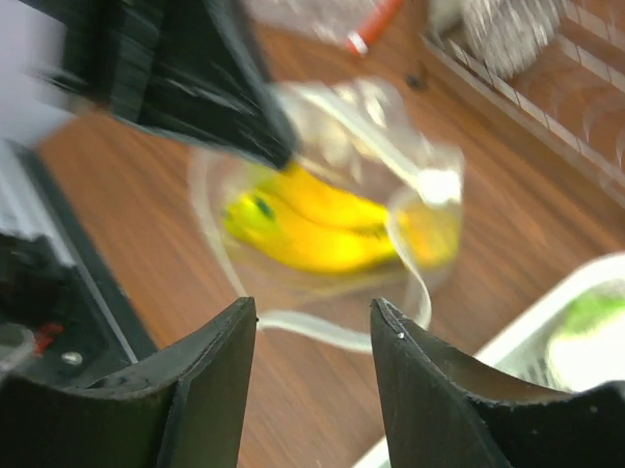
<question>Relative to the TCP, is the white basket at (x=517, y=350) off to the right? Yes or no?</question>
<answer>yes</answer>
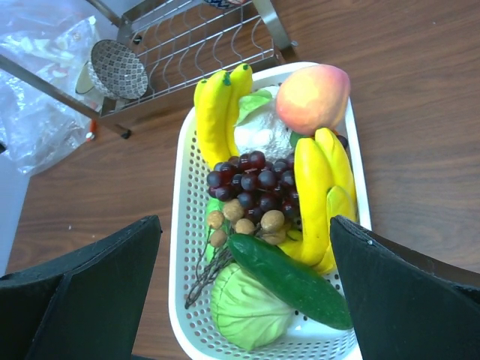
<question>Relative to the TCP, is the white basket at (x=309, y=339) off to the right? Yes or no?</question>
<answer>yes</answer>
